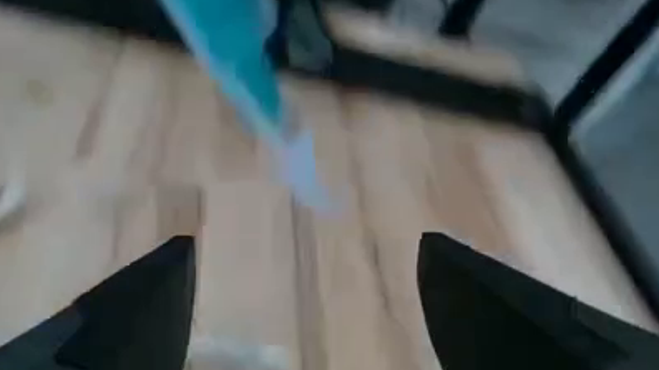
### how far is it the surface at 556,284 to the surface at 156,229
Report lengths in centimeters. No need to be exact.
34 centimeters

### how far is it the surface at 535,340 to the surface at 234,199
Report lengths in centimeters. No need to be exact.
36 centimeters

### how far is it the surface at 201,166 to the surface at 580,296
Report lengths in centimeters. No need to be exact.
34 centimeters

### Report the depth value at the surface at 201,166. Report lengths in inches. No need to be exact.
17 inches

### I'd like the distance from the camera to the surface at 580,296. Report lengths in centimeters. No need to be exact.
49 centimeters

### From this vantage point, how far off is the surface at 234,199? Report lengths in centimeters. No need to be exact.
41 centimeters

